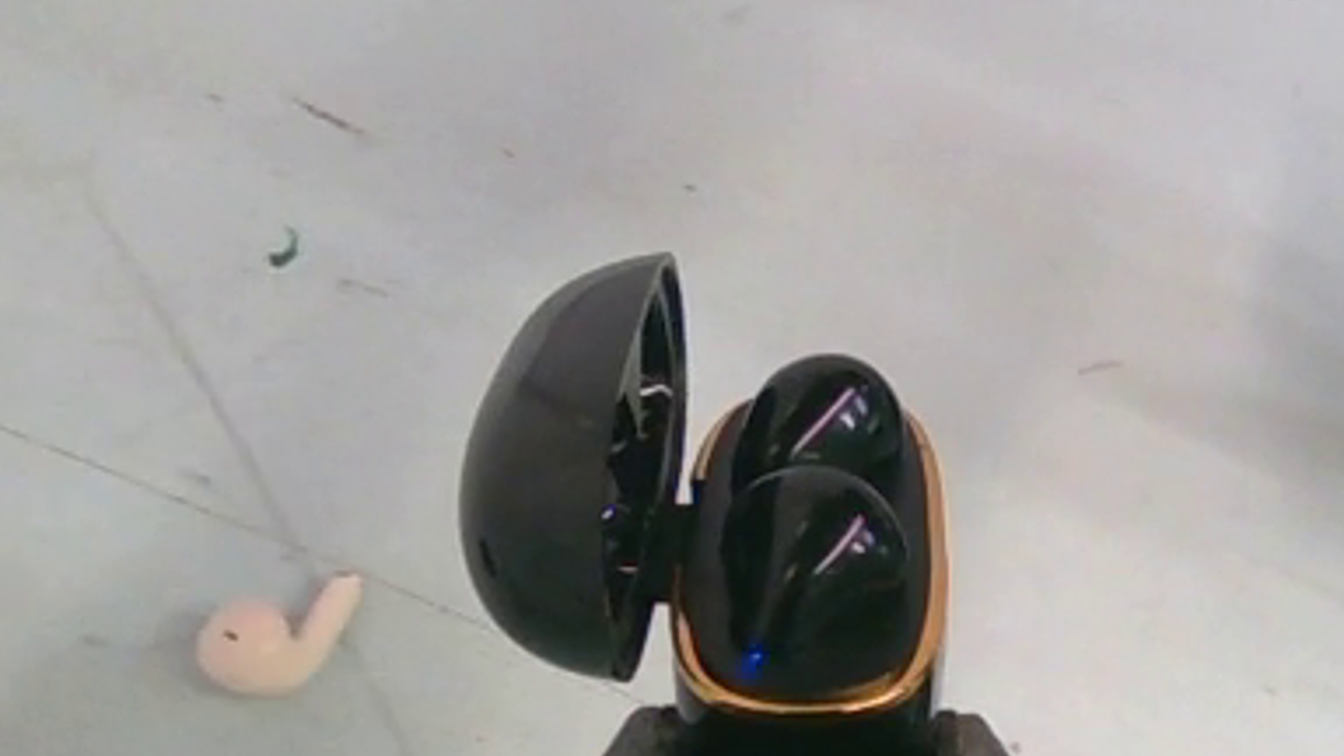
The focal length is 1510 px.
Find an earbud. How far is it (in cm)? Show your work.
Location: (257, 656)
Edge pixels: (202, 662), (345, 628)
Apparent size = √((345 - 202)² + (662 - 628)²) = 147 px
Real size ≈ 2.4 cm
Depth = focal length × real size / apparent size = 1510 × 2.4 / 147 = 24.7 cm
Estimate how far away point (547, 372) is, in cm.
12.0
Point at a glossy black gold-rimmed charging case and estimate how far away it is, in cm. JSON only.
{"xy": [586, 544], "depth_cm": 11.2}
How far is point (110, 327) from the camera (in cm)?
29.2
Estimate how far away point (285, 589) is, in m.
0.268
